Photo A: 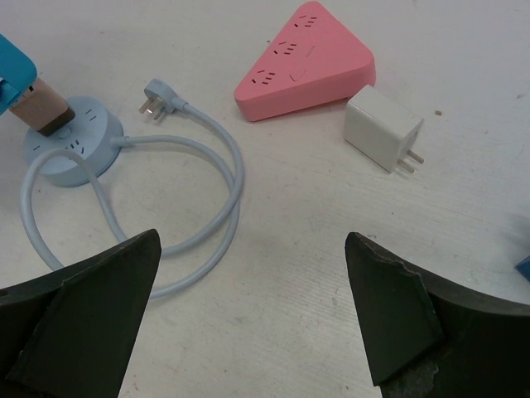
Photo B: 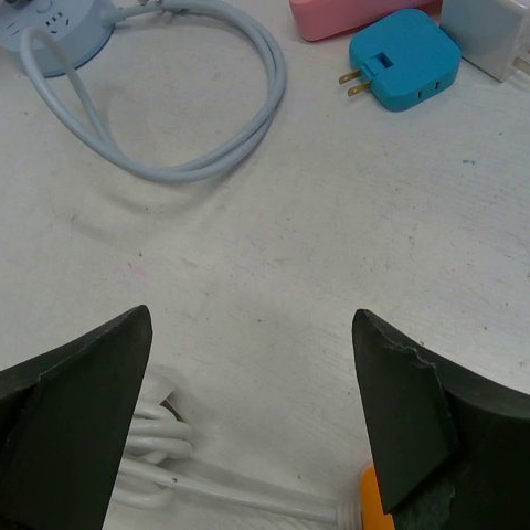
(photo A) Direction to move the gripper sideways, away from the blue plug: right.
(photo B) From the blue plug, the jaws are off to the left as seen in the photo.
